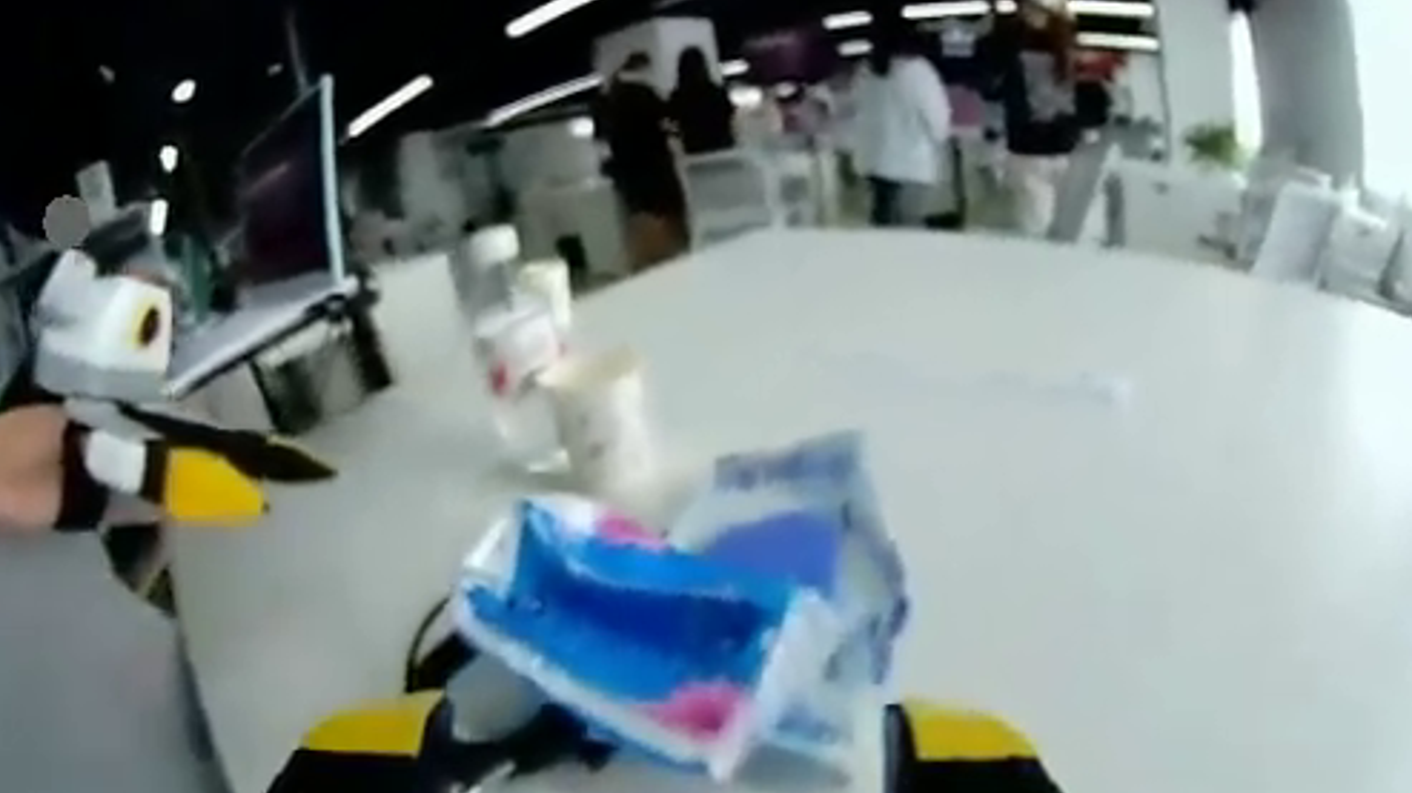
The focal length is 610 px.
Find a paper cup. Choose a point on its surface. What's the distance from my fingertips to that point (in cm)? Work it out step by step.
Where the fingertips would meet: at (710, 688), depth ≈ 12.8 cm
Paper cup: at (594, 387), depth ≈ 36.5 cm
Ahead = object depth - fingertip depth = 36.5 - 12.8 = 23.7 cm
Right of the fingertips ≈ -5.1 cm
Down from the fingertips ≈ -8.8 cm
Total distance = √(ahead² + right² + down²) = √(23.7² + (-5.1)² + (-8.8)²) = 25.8 cm
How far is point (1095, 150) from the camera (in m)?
1.077
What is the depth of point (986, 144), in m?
2.727
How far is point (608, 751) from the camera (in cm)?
21.6
